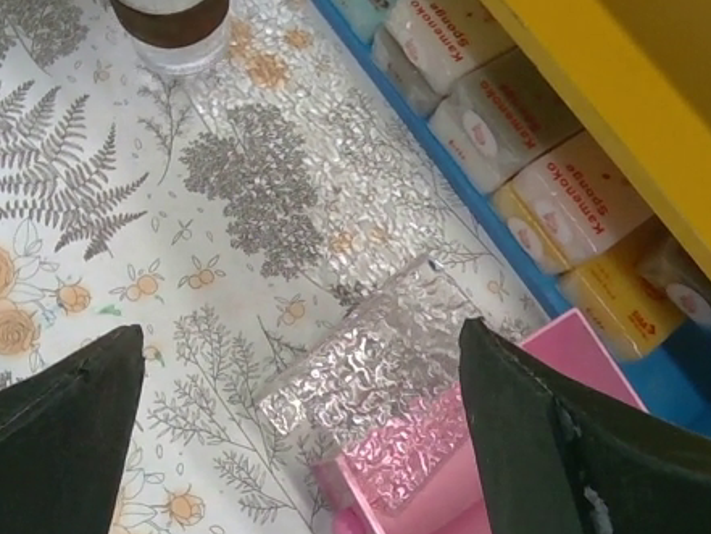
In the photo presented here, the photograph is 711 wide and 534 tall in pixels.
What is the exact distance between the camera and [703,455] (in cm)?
7.9

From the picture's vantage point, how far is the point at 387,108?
0.475m

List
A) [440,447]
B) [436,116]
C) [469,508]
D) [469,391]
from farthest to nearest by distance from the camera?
[436,116] → [469,508] → [440,447] → [469,391]

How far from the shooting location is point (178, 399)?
1.205 feet

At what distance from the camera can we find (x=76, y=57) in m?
0.424

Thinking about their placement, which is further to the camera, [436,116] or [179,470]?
[436,116]

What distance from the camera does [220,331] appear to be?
1.271ft

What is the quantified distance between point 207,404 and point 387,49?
0.273 m

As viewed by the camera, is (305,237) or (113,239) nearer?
(113,239)

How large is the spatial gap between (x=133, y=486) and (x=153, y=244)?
146 mm

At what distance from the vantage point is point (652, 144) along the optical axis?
334 mm

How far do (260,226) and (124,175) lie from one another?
0.312ft

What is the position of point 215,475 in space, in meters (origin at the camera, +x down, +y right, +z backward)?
(0.119, -0.081, -0.359)

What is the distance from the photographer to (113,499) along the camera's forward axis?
0.125m

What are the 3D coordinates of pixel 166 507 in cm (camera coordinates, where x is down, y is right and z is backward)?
(13.4, -10.5, -34.7)

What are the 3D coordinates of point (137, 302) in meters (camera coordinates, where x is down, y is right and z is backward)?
(0.022, -0.134, -0.380)

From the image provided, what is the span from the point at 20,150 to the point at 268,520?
0.912ft

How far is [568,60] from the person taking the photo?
34.1 centimetres

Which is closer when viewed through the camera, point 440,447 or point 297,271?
point 440,447

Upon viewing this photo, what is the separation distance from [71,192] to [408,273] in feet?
0.737

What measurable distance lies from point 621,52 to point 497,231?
5.68 inches

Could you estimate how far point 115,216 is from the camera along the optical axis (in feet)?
1.293

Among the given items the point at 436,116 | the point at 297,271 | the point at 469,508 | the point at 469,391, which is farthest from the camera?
the point at 436,116
